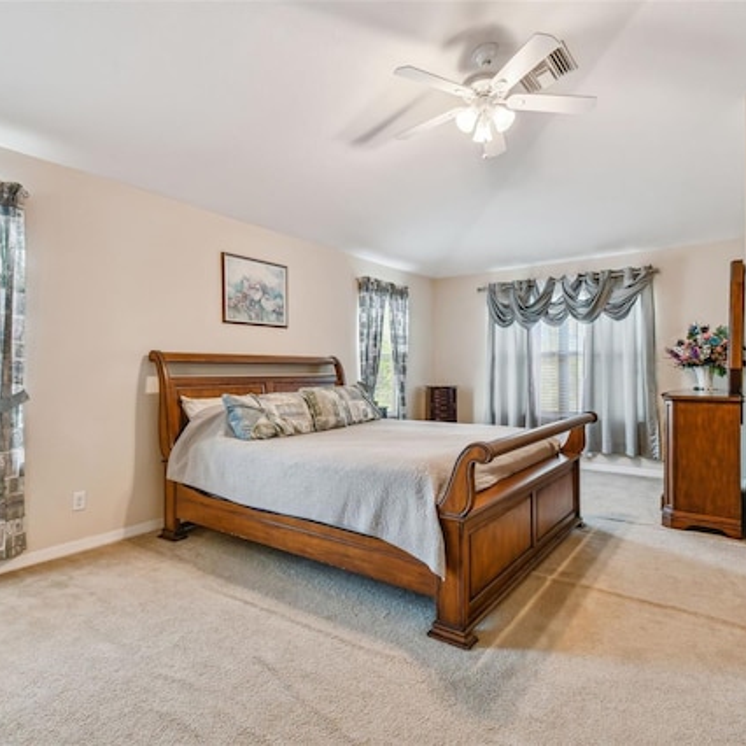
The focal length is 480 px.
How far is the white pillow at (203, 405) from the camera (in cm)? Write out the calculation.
Edges: (181, 406), (222, 406)
Real size ≈ 29.4 cm
Apparent size = 222 − 181 = 41 px
Distance from the camera = focal length × real size ÷ apparent size = 480 × 29.4 ÷ 41 = 344.2 cm
